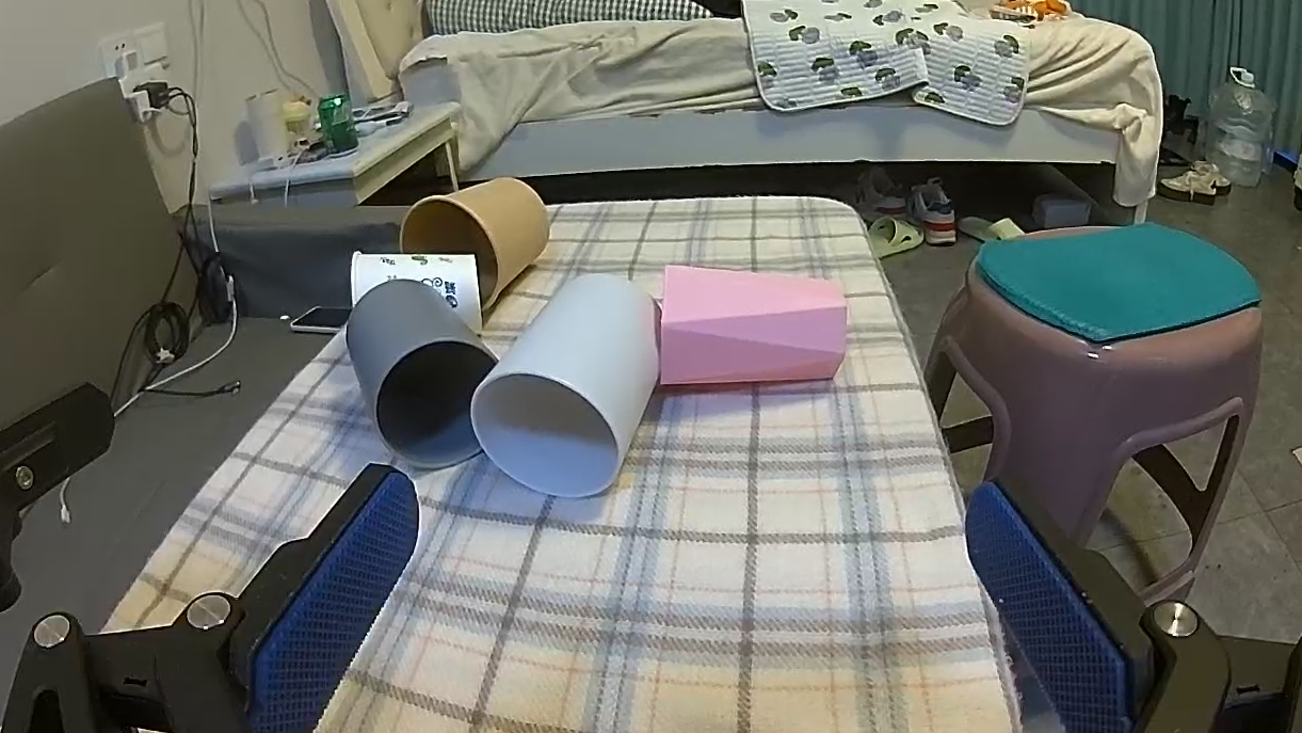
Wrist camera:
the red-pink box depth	0.33m.
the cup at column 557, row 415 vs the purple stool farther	The purple stool.
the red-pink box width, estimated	0.06m.
